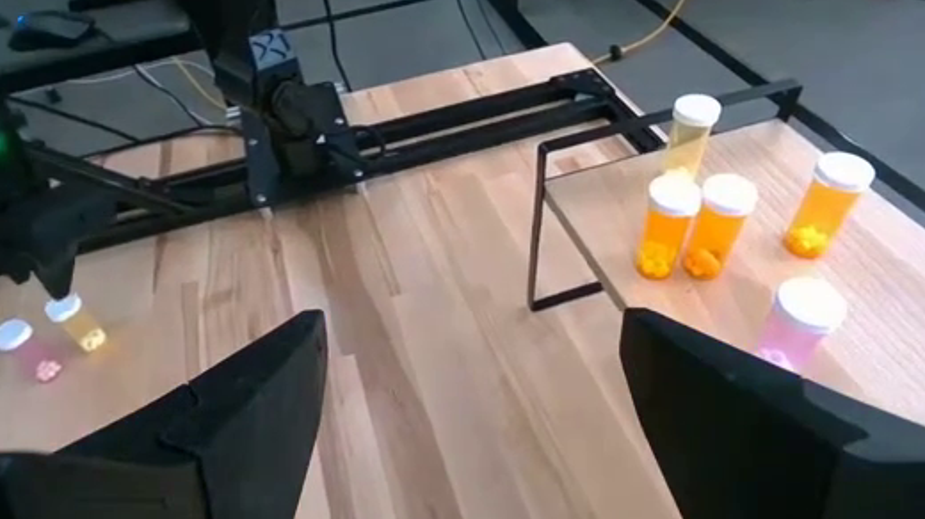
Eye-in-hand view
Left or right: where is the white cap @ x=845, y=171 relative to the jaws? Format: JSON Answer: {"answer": "right"}
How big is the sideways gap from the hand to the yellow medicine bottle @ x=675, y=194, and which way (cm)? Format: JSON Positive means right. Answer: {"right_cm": 11.8}
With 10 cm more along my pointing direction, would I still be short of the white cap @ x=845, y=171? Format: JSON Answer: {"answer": true}
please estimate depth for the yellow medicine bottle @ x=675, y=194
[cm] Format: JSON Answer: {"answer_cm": 30.3}
